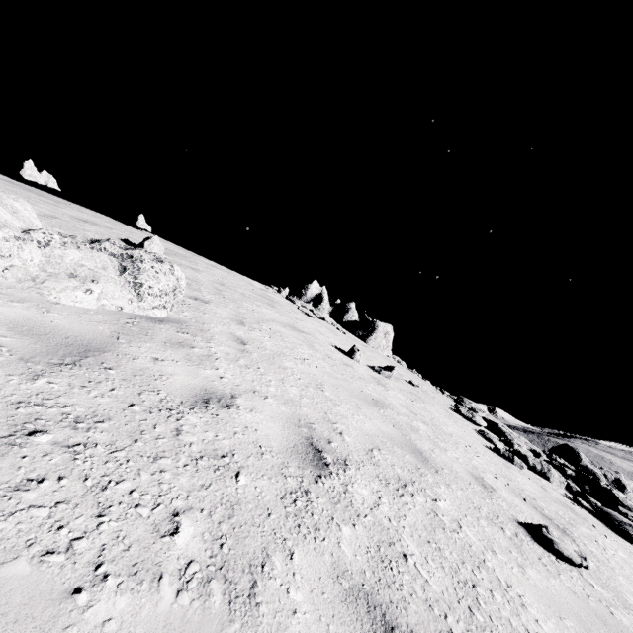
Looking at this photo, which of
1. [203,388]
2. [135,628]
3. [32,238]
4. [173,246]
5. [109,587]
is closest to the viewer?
[135,628]

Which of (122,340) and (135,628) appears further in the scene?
(122,340)

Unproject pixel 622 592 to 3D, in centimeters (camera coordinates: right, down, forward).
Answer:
(324, 293, 335)

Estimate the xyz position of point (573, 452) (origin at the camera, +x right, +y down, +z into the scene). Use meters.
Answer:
(21.19, 11.23, 26.12)

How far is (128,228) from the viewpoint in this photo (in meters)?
11.6

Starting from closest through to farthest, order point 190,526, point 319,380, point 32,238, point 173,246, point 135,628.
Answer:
1. point 135,628
2. point 190,526
3. point 32,238
4. point 319,380
5. point 173,246

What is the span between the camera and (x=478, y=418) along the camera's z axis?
36.2 feet

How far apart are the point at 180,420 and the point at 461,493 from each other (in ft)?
10.9

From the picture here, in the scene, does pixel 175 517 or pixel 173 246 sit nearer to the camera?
pixel 175 517

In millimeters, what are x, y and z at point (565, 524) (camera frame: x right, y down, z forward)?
(3755, 3143, 4777)

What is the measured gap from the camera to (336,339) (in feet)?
43.2

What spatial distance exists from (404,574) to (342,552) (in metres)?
0.43

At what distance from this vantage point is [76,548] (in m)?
1.21

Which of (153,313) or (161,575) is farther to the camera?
(153,313)

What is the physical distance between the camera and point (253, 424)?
9.32ft

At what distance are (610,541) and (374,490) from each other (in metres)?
5.48

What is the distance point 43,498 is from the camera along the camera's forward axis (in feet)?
4.36

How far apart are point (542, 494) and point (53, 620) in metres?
7.61

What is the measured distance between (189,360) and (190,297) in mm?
3416

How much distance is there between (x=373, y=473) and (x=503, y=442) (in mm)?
8805

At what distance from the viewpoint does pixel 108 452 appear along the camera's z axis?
1.74 metres

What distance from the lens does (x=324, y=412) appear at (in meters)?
4.06

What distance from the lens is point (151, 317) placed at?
4.33m
